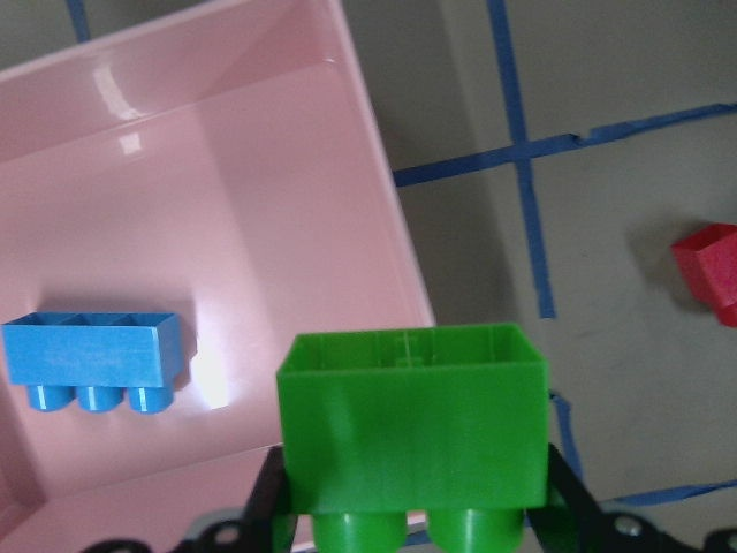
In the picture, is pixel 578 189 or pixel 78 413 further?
pixel 78 413

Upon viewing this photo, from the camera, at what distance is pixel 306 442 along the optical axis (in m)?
0.127

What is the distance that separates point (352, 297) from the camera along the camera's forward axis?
334 mm

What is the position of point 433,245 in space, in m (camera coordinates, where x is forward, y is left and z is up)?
(0.329, -0.036, 0.017)

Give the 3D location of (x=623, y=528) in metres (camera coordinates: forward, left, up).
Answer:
(0.106, -0.050, -0.051)

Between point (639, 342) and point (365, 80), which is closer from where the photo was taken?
point (365, 80)

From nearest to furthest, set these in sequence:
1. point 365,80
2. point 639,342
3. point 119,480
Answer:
point 365,80 → point 639,342 → point 119,480

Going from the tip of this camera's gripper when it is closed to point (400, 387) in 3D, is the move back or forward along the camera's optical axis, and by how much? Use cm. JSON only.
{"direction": "back", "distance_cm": 3.5}

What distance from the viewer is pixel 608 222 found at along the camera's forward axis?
0.324m

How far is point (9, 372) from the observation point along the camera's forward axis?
1.039 feet

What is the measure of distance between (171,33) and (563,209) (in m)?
0.233

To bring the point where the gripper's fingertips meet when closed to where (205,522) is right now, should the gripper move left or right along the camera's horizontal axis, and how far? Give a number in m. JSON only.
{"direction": "left", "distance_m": 0.104}

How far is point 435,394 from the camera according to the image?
125mm

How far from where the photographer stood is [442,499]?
129mm

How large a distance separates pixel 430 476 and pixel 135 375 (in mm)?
241

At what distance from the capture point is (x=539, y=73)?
0.312 m

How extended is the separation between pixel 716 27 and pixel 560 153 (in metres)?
0.112

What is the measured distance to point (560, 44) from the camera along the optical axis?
30.9cm

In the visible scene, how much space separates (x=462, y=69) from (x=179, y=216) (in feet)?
0.632

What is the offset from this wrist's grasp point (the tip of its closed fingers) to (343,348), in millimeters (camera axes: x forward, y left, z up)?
(-10, 20, 39)

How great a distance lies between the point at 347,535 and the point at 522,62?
27.6 centimetres

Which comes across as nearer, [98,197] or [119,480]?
[98,197]

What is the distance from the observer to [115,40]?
0.216m

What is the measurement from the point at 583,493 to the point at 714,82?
11.42 inches

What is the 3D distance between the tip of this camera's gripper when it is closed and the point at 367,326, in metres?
0.180

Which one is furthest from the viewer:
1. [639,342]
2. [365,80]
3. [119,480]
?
[119,480]

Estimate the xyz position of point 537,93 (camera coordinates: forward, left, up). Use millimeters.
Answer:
(313, -95, 106)
